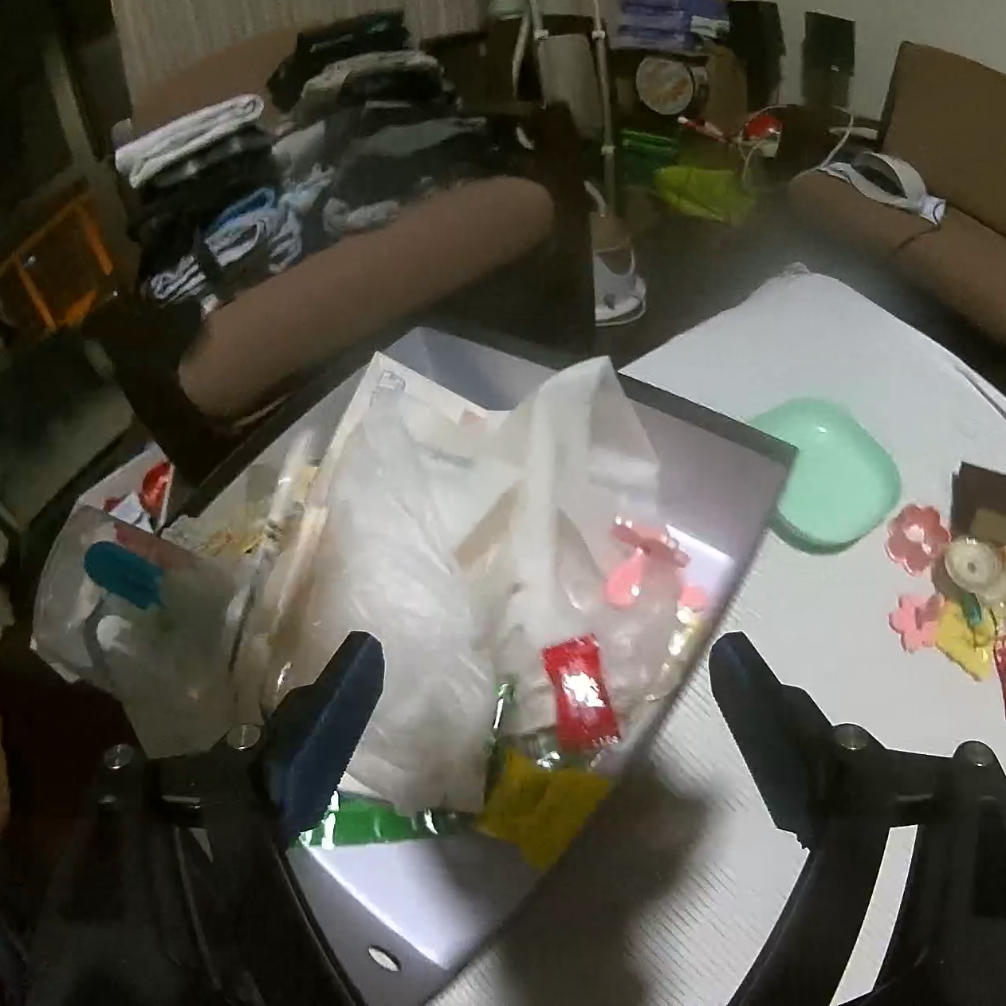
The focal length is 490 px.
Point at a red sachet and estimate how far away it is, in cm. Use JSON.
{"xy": [579, 692], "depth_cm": 19.0}
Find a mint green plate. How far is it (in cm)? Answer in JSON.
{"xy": [837, 473], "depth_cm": 34.5}
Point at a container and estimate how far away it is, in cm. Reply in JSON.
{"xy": [430, 895], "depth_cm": 20.6}
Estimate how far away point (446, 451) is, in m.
0.258
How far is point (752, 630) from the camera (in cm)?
28.9
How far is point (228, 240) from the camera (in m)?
0.562
